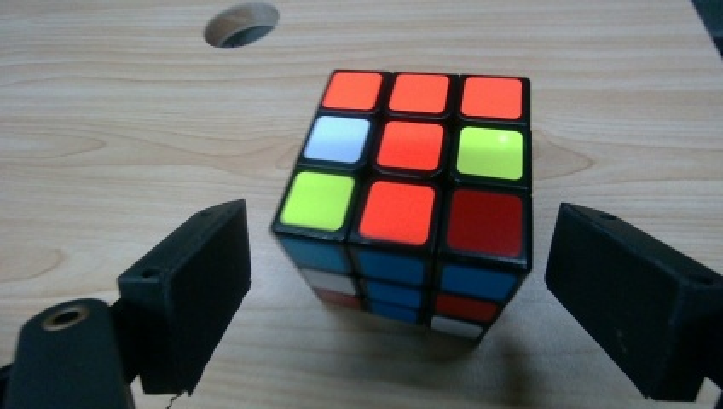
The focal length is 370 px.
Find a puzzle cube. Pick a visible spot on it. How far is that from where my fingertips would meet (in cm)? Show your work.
Where the fingertips would meet: at (390, 225), depth ~ 11.2 cm
Puzzle cube: at (408, 210), depth ~ 8.6 cm
Ahead = object depth - fingertip depth = 8.6 - 11.2 = -2.6 cm
Right of the fingertips ~ 0.2 cm
Down from the fingertips ~ -0.5 cm
Straight-line distance = sqrt(ahead**2 + right**2 + down**2) = sqrt((-2.6)**2 + 0.2**2 + (-0.5)**2) = 2.7 cm
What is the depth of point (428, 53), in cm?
19.6
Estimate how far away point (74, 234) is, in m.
0.163
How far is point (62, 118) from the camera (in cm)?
21.0
